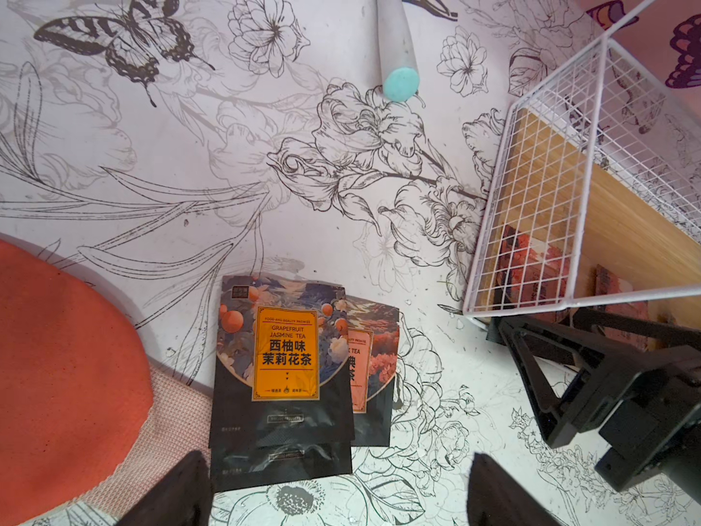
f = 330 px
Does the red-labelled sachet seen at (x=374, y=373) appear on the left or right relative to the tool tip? right
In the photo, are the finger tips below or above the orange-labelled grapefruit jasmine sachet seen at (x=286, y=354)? below
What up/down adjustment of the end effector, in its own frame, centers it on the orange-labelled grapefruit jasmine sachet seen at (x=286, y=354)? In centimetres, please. 2.9 centimetres down
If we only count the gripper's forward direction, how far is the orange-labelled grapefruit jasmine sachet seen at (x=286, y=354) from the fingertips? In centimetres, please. 8.9 centimetres
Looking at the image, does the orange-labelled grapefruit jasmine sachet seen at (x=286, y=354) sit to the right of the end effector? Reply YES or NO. NO
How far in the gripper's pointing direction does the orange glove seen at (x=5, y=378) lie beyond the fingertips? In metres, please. 0.053 metres
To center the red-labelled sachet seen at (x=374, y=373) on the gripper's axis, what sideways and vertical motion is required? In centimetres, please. 2.3 centimetres right; 6.2 centimetres down
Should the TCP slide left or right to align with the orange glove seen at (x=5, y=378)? left
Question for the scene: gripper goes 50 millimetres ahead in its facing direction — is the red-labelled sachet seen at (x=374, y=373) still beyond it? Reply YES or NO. YES
